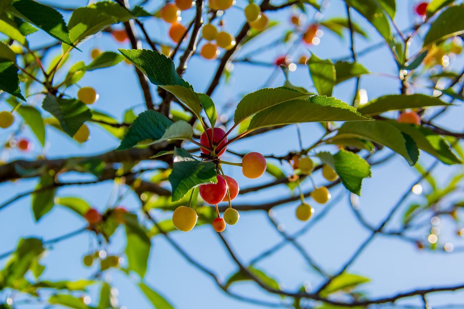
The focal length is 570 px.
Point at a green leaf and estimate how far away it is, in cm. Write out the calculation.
Position in the image: (306, 112)
Edges: (251, 118), (369, 118)
Span in the image = 369 - 251 = 118 px
Actual span ~ 7.4 cm
Distance from the camera = focal length * actual span / span in the image = 570 * 7.4 / 118 = 35.7 cm
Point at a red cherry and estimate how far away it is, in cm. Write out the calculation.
Position in the image: (214, 191)
Edges: (202, 198), (227, 183)
Span in the image = sqrt((227 - 202)**2 + (198 - 183)**2) = 29 px
Actual span ~ 1.8 cm
Distance from the camera = focal length * actual span / span in the image = 570 * 1.8 / 29 = 35.4 cm
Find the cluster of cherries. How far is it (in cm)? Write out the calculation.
Position in the image: (222, 185)
Edges: (188, 230), (225, 133)
Span in the image = sqrt((225 - 188)**2 + (230 - 133)**2) = 104 px
Actual span ~ 6.9 cm
Distance from the camera = focal length * actual span / span in the image = 570 * 6.9 / 104 = 37.8 cm
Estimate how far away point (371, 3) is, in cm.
53.0
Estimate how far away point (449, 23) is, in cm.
52.8
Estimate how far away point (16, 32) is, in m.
0.46
